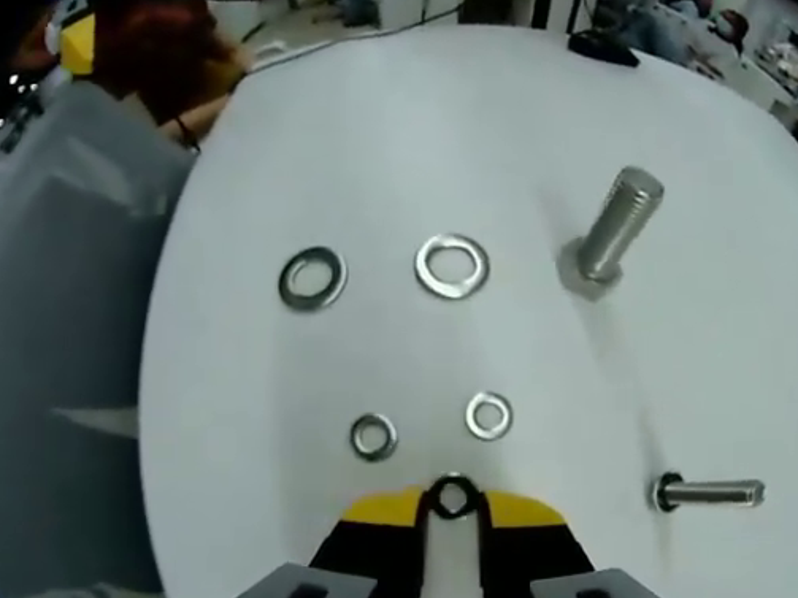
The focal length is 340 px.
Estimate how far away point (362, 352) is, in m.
0.140
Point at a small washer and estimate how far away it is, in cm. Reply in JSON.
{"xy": [454, 291], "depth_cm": 14.9}
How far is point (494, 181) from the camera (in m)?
0.176
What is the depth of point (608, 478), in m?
0.121
